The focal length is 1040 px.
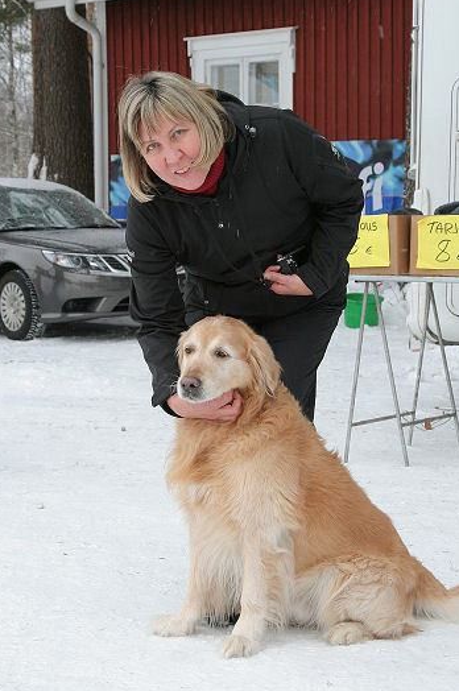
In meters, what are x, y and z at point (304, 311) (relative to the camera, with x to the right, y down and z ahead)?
(0.27, -0.12, 3.70)

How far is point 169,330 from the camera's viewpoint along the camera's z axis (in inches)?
141

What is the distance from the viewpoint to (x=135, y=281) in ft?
11.9

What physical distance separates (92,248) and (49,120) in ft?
20.2

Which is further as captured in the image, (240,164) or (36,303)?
(36,303)

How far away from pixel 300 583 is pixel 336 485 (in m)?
0.33

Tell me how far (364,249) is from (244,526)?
302 cm

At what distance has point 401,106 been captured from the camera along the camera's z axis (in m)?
13.6

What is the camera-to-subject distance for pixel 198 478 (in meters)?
3.27

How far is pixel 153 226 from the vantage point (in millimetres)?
3500

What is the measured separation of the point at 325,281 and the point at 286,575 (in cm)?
98

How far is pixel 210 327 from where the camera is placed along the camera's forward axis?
10.5 ft

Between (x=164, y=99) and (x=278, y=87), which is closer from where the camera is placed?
(x=164, y=99)

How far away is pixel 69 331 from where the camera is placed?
11.5 m

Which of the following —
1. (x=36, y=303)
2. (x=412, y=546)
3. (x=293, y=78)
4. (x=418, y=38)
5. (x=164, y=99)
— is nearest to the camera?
(x=164, y=99)

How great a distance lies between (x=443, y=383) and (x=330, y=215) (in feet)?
16.1

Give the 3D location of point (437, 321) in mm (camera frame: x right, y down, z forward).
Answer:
(1284, -151, 6405)

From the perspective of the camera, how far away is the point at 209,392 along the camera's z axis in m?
3.15

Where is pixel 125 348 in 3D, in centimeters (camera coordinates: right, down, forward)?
(-100, 3, 1002)

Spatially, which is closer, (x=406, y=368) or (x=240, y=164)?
(x=240, y=164)

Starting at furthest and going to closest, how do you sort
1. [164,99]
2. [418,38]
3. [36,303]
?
[36,303], [418,38], [164,99]

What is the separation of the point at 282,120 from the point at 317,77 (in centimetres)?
1119

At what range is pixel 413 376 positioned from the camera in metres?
8.36
